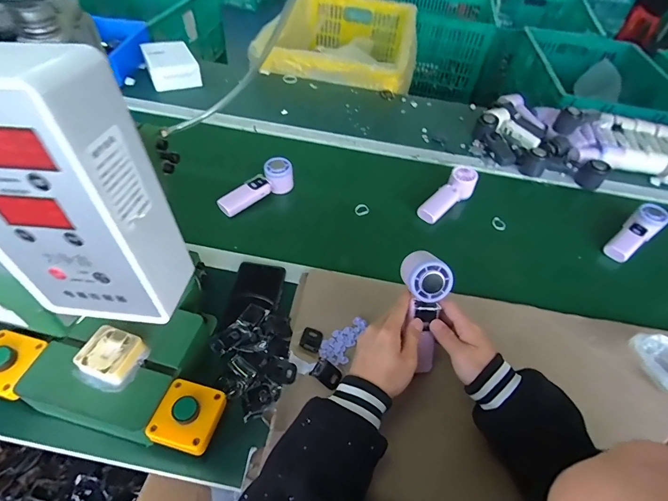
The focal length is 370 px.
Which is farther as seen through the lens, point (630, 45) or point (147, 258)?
point (630, 45)

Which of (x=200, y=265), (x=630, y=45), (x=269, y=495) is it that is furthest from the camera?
(x=630, y=45)

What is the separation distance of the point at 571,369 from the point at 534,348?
0.058 meters

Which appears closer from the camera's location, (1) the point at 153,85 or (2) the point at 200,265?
(2) the point at 200,265

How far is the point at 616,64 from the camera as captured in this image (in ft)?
4.841

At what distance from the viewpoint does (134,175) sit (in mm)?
194

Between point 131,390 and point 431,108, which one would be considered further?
point 431,108

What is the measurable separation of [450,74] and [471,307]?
1420mm

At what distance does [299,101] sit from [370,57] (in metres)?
0.699

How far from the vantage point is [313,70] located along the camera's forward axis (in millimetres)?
1100

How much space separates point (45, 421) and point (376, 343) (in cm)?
41.5

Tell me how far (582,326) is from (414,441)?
34.3cm

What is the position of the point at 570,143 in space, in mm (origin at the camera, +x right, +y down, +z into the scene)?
(607, -273, 939)

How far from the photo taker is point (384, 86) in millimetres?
1102

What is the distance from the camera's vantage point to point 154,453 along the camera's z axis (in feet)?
1.437

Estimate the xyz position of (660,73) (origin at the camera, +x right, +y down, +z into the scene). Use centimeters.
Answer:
(125.7, -68.2, 140.9)

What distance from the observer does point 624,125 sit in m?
1.024

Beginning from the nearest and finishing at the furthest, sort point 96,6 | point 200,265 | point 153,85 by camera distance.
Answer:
point 200,265 → point 153,85 → point 96,6

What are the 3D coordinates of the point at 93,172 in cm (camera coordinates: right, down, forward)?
(-10.9, -3.5, 16.6)

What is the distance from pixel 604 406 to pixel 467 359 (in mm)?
279

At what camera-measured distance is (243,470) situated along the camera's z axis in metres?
0.435

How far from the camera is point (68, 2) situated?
0.283 meters

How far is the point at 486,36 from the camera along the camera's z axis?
1.508 meters
